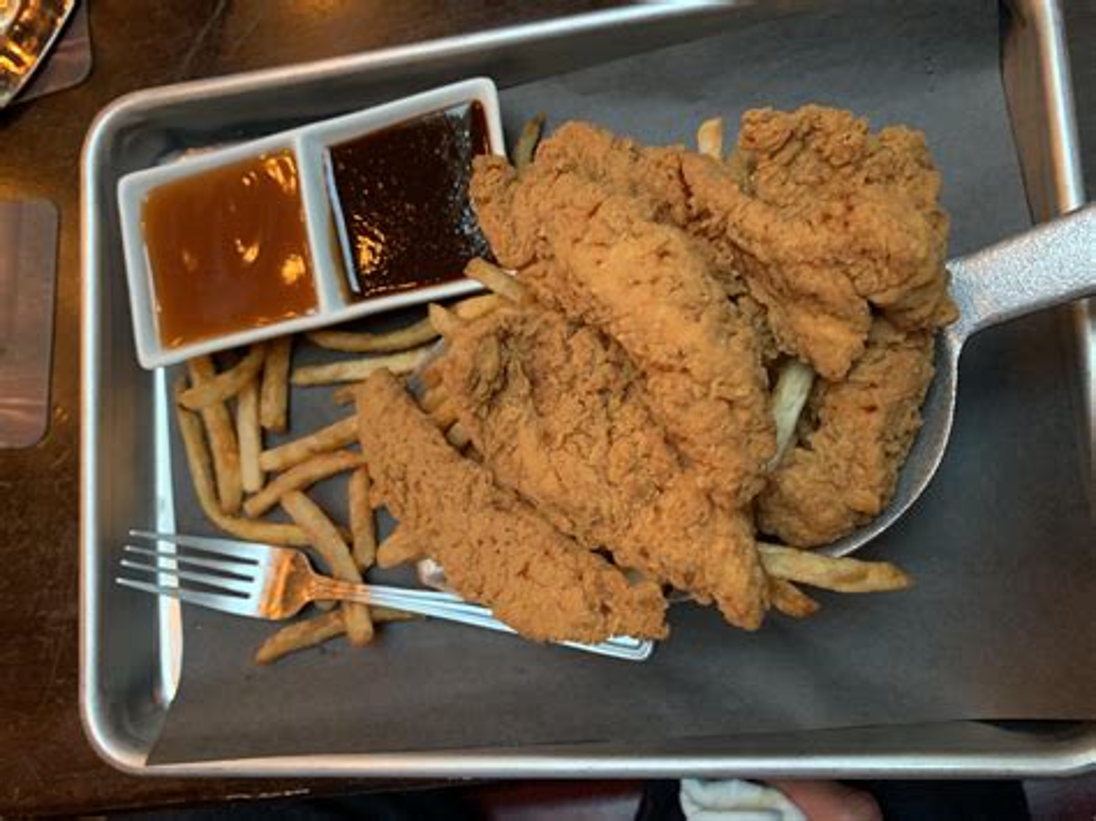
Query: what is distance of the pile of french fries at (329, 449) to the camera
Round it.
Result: 0.52 metres
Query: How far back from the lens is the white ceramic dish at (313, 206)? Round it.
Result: 0.51 metres
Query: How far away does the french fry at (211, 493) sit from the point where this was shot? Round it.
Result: 0.53 metres
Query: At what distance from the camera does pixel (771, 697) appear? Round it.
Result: 0.49 metres
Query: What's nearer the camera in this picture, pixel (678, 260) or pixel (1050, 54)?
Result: Pixel (678, 260)
